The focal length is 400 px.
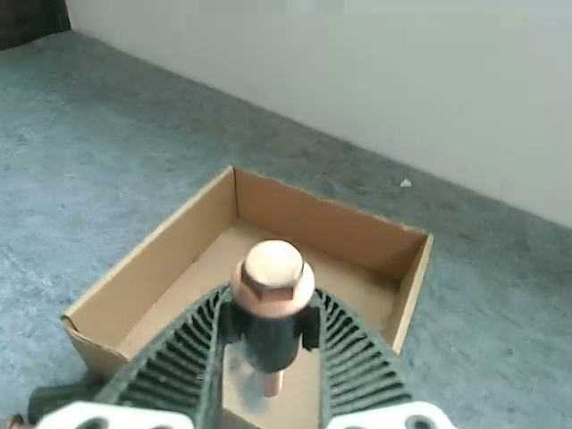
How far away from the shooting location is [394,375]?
0.283 feet

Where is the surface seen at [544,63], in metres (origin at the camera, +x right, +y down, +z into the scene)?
(0.185, -0.113, 0.300)

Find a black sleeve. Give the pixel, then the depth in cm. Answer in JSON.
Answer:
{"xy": [266, 338], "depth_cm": 11.2}

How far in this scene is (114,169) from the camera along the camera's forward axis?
368mm

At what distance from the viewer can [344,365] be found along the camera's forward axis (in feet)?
0.295

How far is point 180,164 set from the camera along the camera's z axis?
382 millimetres

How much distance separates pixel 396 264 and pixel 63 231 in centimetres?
24.8

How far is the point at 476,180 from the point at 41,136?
423 mm

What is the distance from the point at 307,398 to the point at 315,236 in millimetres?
122

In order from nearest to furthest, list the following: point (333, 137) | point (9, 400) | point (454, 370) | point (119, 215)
1. point (9, 400)
2. point (454, 370)
3. point (119, 215)
4. point (333, 137)

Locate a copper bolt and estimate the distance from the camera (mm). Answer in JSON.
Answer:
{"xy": [273, 273], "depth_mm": 106}

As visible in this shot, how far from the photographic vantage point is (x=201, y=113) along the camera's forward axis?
45.9 centimetres

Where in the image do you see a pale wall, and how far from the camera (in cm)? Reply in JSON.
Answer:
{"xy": [402, 80], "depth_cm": 36.7}

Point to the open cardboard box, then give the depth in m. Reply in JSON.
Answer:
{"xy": [147, 273], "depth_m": 0.238}

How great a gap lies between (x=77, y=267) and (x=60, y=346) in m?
0.061

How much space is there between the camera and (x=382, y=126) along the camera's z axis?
15.84 inches

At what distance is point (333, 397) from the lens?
0.082m

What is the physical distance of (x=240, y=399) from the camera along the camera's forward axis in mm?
219

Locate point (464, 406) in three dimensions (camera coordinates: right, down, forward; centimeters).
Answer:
(9.5, 10.8, 22.8)

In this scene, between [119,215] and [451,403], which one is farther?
[119,215]

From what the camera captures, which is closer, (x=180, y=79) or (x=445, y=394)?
(x=445, y=394)
